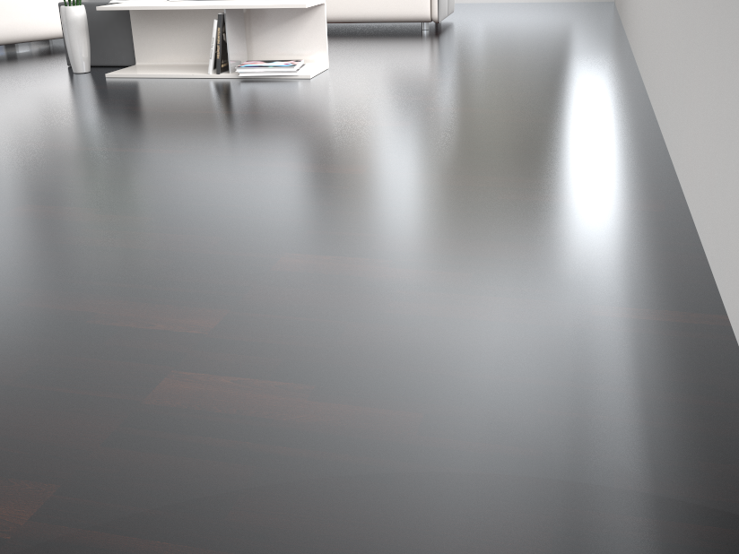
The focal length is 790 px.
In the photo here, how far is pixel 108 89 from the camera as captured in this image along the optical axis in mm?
3262

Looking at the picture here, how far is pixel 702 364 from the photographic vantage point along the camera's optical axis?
1.06 m

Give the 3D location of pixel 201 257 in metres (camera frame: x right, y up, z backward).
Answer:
(-0.31, 0.04, -1.49)

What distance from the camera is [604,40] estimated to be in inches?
167

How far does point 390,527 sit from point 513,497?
133 mm

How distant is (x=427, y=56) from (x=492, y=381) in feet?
10.2

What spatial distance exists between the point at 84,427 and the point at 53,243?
2.31 feet

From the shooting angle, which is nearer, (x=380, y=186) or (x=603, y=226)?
(x=603, y=226)

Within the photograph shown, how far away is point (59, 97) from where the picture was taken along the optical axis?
10.2 ft

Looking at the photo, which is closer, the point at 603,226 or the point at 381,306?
the point at 381,306

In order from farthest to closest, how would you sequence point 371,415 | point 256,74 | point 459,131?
point 256,74, point 459,131, point 371,415

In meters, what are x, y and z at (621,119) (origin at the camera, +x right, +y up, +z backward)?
(0.79, 0.49, -2.42)

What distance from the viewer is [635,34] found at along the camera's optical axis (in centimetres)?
362

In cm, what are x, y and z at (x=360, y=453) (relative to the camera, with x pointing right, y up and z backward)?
(-1, -20, -92)

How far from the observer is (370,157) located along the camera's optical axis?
6.92 ft

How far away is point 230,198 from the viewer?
182 cm

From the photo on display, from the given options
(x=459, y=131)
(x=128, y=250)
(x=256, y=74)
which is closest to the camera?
(x=128, y=250)

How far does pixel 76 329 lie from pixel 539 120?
167 centimetres

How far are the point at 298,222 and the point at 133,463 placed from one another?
0.80m

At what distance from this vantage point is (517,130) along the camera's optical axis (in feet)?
7.67

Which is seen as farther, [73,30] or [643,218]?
[73,30]

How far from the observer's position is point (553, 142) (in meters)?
2.18

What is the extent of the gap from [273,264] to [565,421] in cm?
66
